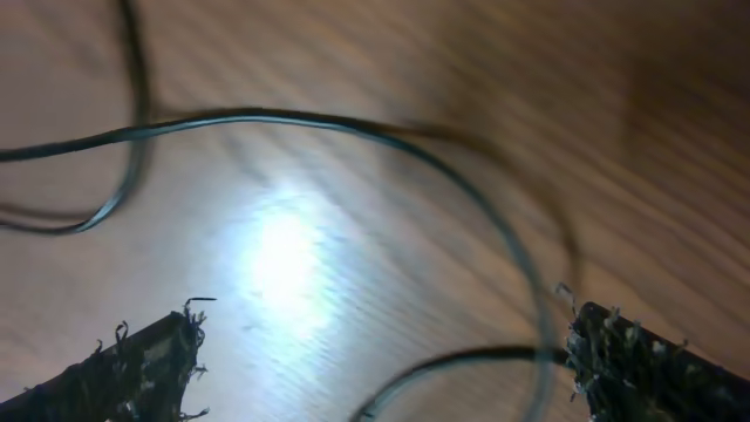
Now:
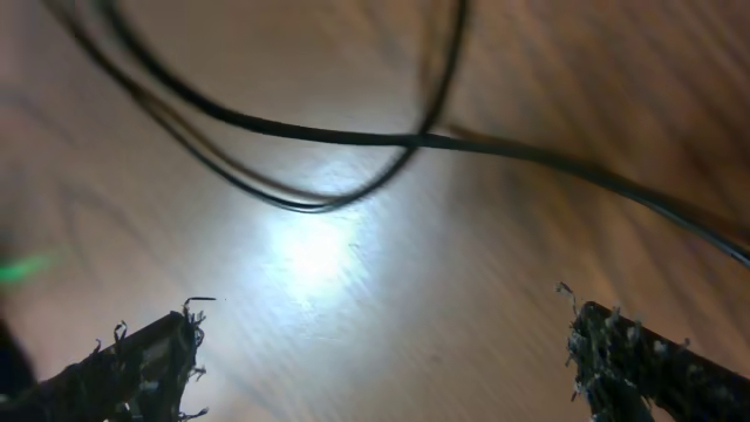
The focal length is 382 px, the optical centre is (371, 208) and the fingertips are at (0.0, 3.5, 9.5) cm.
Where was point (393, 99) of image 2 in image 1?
[106, 103]
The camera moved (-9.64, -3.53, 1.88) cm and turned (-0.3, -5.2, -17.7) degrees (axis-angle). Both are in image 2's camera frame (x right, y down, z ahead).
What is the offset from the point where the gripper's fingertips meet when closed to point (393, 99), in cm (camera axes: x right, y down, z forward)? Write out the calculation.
Match in image 1: (106, 103)
Lens distortion: small
Corrected for the turn = (106, 103) rotated by (0.3, 5.2, 17.7) degrees = (195, 40)
Disparity in x = 195 − 393 = -198 px
Pixels from centre = 195 − 371 = -176 px
Depth = (focal length × move right − pixels from centre × move ahead) ÷ disparity = (382 × (-9.64) − (-176) × 1.88) ÷ (-198) = (-3682.48 − (-330.88)) ÷ (-198) = -3351.6 ÷ (-198) = 16.9 cm
Right of the camera = (x − centre x) × depth ÷ focal length = (393 − 371) × 16.9 ÷ 382 = 1.0 cm
Down from the camera = (y − centre y) × depth ÷ focal length = (99 − 208) × 16.9 ÷ 382 = -4.8 cm
Offset = (right, down, depth) − fingertips = (1.0, -4.8, 16.9) − (0.0, 3.5, 9.5) = (1.0, -8.3, 7.4) cm
Between the fingers? no
